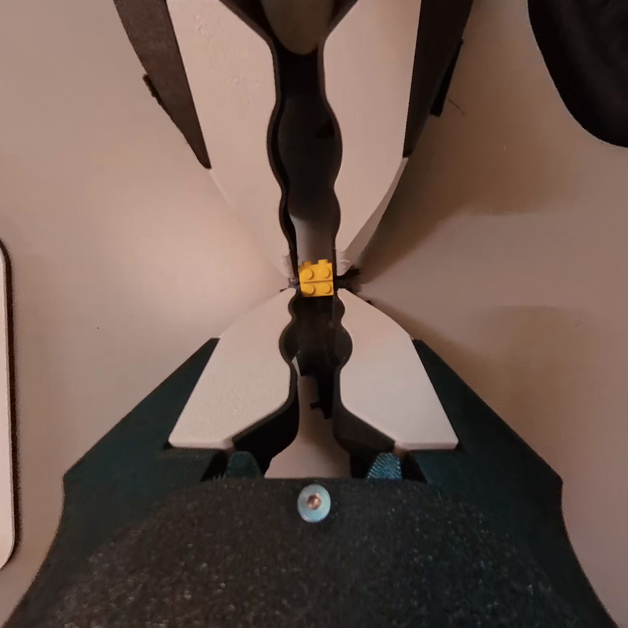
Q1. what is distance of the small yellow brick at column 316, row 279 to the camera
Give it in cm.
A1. Around 13.2cm

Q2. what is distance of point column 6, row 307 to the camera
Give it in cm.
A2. Around 17.8cm

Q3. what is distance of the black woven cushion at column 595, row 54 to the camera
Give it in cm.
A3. Around 12.5cm

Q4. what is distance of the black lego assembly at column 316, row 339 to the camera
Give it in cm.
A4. Around 15.6cm

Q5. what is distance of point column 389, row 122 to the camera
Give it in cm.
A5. Around 8.8cm

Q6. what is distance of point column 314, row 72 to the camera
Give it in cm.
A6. Around 15.4cm

